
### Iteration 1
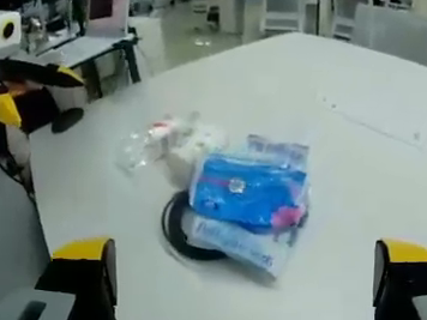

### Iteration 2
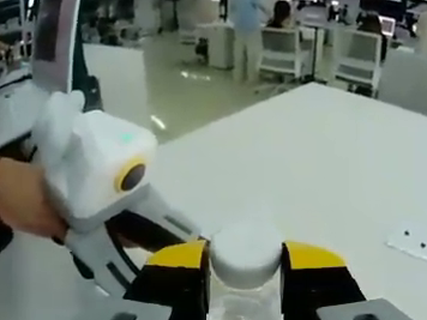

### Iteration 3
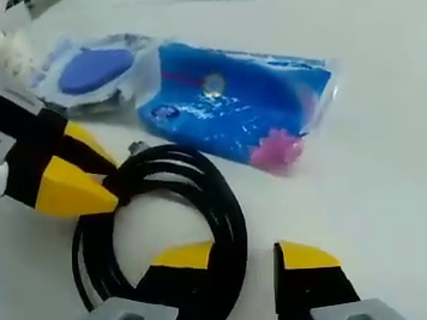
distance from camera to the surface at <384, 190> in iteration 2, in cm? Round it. 36
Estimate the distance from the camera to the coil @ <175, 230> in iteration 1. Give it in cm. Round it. 30
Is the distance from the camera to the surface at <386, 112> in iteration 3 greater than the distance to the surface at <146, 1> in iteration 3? no
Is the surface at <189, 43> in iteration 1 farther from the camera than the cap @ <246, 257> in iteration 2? yes
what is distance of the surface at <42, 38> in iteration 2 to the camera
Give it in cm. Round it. 42
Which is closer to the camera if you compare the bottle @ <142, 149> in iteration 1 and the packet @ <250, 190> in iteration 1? packet
